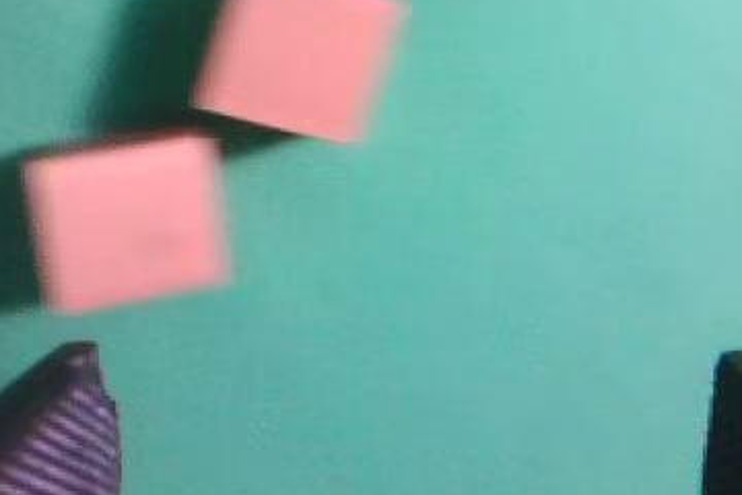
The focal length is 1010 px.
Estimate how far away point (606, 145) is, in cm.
23.6
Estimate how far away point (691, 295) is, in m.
0.248
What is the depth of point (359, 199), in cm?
22.5
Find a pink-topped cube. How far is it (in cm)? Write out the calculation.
Position in the image: (299, 54)
Endpoints: (216, 27), (381, 80)
Apparent size = √((381 - 216)² + (80 - 27)²) = 173 px
Physical size ≈ 3.2 cm
Distance = focal length · physical size / apparent size = 1010 · 3.2 / 173 = 18.7 cm
